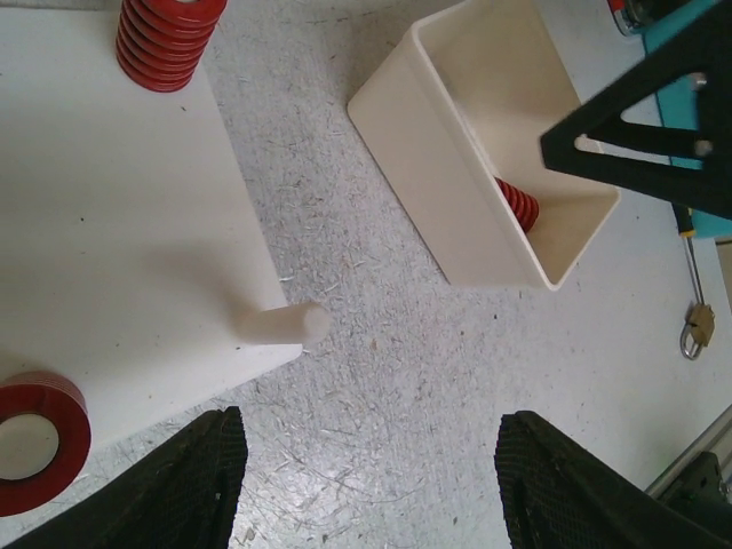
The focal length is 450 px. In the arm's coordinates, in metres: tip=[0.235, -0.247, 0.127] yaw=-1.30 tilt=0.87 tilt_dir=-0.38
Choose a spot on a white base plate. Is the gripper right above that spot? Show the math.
White base plate: pixel (103, 229)
Spot straight below the gripper: (216, 405)
Gap right in the picture ≈ -0.050 m
Gap up in the picture ≈ 0.066 m
Picture right, in the arm's axes = (cos(yaw), sin(yaw)) = (cos(-1.30), sin(-1.30)) = (0.267, -0.964)
Picture up, in the arm's axes = (-sin(yaw), cos(yaw)) = (0.964, 0.267)
Move = gap right * picture right + gap up * picture up = -0.050 * (0.267, -0.964) + 0.066 * (0.964, 0.267) = (0.050, 0.066) m
Goal = tip + move = (0.235, -0.247) + (0.050, 0.066) = (0.285, -0.181) m
Length of the move = sqrt(0.050^2 + 0.066^2) = 0.083 m
Lined up (within 0.02 m)? 0.083 >= 0.02, so no
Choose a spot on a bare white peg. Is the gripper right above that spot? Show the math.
Bare white peg: pixel (284, 325)
Spot straight below the gripper: (216, 405)
Gap right in the picture ≈ 0.004 m
Gap up in the picture ≈ 0.029 m
Picture right, in the arm's axes = (cos(yaw), sin(yaw)) = (cos(-1.30), sin(-1.30)) = (0.267, -0.964)
Picture up, in the arm's axes = (-sin(yaw), cos(yaw)) = (0.964, 0.267)
Move = gap right * picture right + gap up * picture up = 0.004 * (0.267, -0.964) + 0.029 * (0.964, 0.267) = (0.029, 0.004) m
Goal = tip + move = (0.235, -0.247) + (0.029, 0.004) = (0.264, -0.243) m
Length of the move = sqrt(0.029^2 + 0.004^2) = 0.029 m
Lined up (within 0.02 m)? 0.029 >= 0.02, so no
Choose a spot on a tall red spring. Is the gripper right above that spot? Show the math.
Tall red spring: pixel (166, 40)
Spot straight below the gripper: (216, 405)
Gap right in the picture ≈ -0.040 m
Gap up in the picture ≈ 0.124 m
Picture right, in the arm's axes = (cos(yaw), sin(yaw)) = (cos(-1.30), sin(-1.30)) = (0.267, -0.964)
Picture up, in the arm's axes = (-sin(yaw), cos(yaw)) = (0.964, 0.267)
Move = gap right * picture right + gap up * picture up = -0.040 * (0.267, -0.964) + 0.124 * (0.964, 0.267) = (0.109, 0.072) m
Goal = tip + move = (0.235, -0.247) + (0.109, 0.072) = (0.344, -0.175) m
Length of the move = sqrt(0.109^2 + 0.072^2) = 0.131 m
Lined up (within 0.02 m)? 0.131 >= 0.02, so no
